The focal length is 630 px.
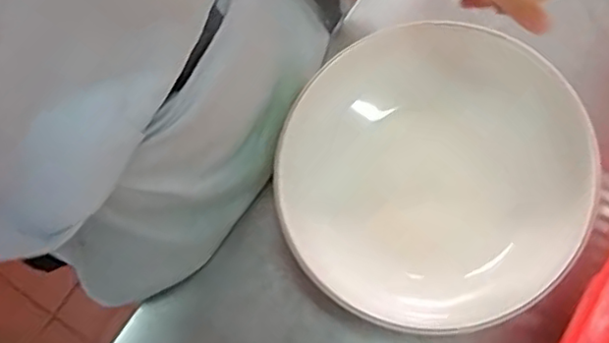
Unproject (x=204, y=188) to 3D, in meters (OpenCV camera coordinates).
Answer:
(-0.071, 0.011, 0.491)

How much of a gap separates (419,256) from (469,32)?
18.9 centimetres

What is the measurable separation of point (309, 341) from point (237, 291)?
8.0cm

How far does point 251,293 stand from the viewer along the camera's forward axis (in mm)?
591

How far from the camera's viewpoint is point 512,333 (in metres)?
0.565

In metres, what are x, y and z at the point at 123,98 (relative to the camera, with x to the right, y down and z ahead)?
(-0.092, -0.039, 0.344)

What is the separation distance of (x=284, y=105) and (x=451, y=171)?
0.497 ft

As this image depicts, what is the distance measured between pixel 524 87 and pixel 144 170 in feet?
0.965

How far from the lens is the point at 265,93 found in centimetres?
50.3

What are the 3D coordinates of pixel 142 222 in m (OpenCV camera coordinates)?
(-0.108, 0.034, 0.465)

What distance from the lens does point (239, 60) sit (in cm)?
45.1

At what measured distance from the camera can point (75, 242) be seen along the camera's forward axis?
471 millimetres

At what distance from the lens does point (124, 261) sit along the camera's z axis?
0.501 meters

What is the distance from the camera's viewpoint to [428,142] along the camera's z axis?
507mm

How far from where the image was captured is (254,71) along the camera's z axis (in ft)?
1.554

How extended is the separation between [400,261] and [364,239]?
3.2 cm

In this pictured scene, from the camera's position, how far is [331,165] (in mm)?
509

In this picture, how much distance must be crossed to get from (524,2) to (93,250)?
34.6 centimetres
